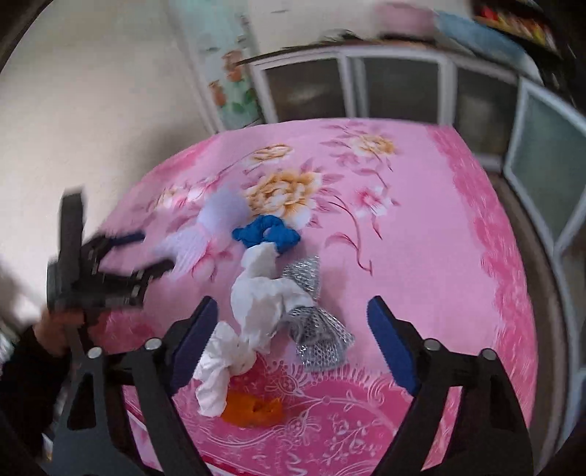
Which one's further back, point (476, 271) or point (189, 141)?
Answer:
point (189, 141)
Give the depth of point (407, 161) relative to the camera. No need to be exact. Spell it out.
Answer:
three hundred thirty-four millimetres
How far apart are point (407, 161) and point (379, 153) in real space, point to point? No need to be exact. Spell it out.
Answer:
fifty-two millimetres
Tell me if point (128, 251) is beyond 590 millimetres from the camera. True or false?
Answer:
false
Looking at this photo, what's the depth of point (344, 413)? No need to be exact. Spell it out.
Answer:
one hundred forty millimetres
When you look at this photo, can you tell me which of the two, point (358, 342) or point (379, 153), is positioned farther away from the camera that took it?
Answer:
point (379, 153)
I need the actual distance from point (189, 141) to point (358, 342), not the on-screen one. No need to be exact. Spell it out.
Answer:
one thousand eight hundred seventy-eight millimetres
